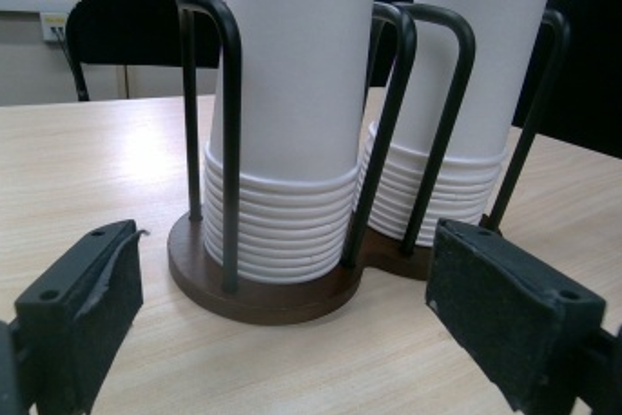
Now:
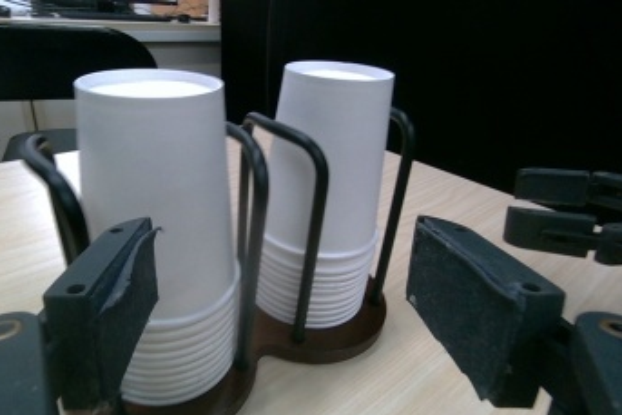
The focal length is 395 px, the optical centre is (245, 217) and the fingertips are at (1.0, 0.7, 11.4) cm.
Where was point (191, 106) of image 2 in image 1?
out of view
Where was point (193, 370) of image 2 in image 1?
[304, 249]
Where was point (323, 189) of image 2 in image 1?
[466, 73]
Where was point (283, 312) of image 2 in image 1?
[392, 226]
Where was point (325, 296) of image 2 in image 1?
[443, 208]
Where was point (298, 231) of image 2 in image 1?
[423, 133]
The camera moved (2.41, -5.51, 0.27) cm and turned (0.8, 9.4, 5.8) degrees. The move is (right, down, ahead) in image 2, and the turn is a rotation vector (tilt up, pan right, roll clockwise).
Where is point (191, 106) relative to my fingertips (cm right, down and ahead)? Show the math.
Same point in image 1: out of view, so can't triangulate
Depth by eye ≈ 13.3 cm
Right of the camera = (x − centre x) × depth / focal length = (191 − 245) × 13.3 / 395 = -1.8 cm
Down from the camera = (y − centre y) × depth / focal length = (106 − 217) × 13.3 / 395 = -3.7 cm
From the fingertips = (right, down, depth) − fingertips = (-1.8, -3.7, 13.3) − (1.0, 0.7, 11.4) = (-2.8, -4.4, 1.9) cm
Between the fingers? no
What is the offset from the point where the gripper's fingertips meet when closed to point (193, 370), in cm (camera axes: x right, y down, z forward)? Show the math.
Same point in image 1: (304, 249)
Lens distortion: small
Without the rotation = (304, 249) rotated by (-0.8, -9.4, -5.8) degrees = (242, 251)
Disparity in y = 251 − 370 = -119 px
Pixels from centre = 251 − 217 = 34 px
Depth = (focal length × move down − pixels from centre × move ahead) / disparity = (395 × (-5.51) − 34 × 0.27) / (-119) = (-2176.45 − 9.18) / (-119) = -2185.63 / (-119) = 18.4 cm
Right of the camera = (x − centre x) × depth / focal length = (193 − 245) × 18.4 / 395 = -2.4 cm
Down from the camera = (y − centre y) × depth / focal length = (370 − 217) × 18.4 / 395 = 7.1 cm
From the fingertips = (right, down, depth) − fingertips = (-2.4, 7.1, 18.4) − (1.0, 0.7, 11.4) = (-3.4, 6.4, 7.0) cm
Between the fingers? no
